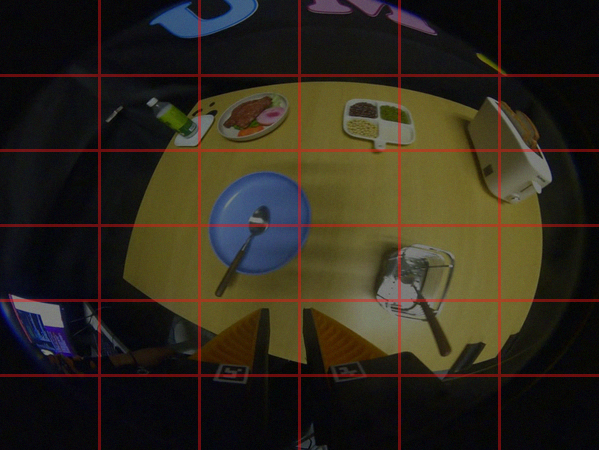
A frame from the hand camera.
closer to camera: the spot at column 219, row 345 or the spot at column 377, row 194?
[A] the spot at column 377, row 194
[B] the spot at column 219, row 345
B
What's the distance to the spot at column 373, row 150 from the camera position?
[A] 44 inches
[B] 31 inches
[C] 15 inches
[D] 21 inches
C
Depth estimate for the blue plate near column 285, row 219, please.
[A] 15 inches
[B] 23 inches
A
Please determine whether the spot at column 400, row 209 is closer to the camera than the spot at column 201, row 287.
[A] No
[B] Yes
B
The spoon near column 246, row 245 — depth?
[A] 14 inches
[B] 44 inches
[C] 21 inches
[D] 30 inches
A
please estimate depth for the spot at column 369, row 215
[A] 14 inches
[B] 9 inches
A
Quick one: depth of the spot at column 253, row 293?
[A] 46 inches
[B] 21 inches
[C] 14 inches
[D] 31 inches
C
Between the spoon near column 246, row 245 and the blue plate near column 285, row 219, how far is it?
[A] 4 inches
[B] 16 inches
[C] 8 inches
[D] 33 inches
A
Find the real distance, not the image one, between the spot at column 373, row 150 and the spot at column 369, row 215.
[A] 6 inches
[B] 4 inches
A
